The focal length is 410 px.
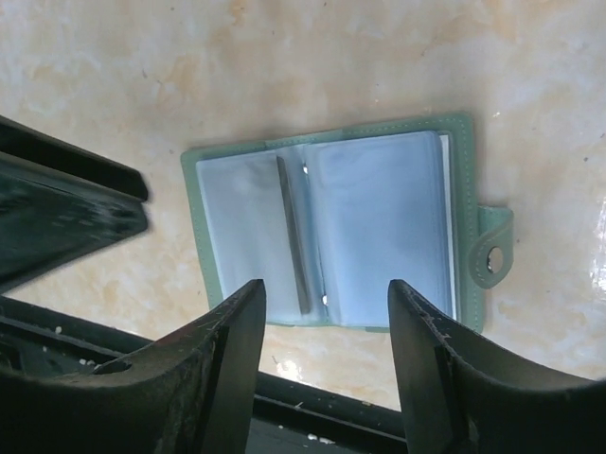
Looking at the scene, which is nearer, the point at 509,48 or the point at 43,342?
the point at 509,48

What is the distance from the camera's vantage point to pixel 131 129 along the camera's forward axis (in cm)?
25.8

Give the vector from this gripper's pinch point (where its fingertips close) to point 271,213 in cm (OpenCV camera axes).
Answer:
(-2.5, -2.9, 6.7)

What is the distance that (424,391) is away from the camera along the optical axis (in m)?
0.086

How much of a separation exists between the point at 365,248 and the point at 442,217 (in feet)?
0.129

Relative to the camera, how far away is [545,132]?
160 millimetres

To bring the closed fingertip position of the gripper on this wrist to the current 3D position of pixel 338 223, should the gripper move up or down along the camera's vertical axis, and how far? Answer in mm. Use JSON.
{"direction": "up", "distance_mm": 23}

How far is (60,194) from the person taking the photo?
133mm

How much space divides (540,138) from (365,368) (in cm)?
14.7

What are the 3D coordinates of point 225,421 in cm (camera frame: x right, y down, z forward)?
(-1.7, 4.3, 9.1)

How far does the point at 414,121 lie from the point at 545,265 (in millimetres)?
87

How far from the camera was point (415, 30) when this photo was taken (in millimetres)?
173

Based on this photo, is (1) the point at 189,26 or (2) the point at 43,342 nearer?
(1) the point at 189,26

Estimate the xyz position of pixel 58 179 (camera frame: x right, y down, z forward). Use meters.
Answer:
(-0.074, -0.015, 0.131)

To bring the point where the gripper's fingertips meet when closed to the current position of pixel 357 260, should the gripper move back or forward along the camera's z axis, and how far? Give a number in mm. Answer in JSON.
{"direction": "forward", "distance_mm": 50}

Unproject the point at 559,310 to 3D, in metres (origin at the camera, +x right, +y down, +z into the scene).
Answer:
(0.115, 0.038, 0.173)

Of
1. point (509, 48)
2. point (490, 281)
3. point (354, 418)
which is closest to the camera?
point (509, 48)

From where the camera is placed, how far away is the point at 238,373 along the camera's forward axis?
0.336ft

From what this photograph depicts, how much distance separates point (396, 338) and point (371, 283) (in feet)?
0.247

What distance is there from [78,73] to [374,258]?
8.60 inches

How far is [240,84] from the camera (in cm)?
21.7

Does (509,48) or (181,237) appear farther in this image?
(181,237)

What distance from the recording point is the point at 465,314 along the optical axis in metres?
0.185

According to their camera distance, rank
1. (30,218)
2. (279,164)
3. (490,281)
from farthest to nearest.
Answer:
(279,164) → (490,281) → (30,218)

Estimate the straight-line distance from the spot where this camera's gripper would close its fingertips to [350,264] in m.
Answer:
0.055

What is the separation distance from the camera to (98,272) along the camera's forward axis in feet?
1.006

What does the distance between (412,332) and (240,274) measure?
151mm
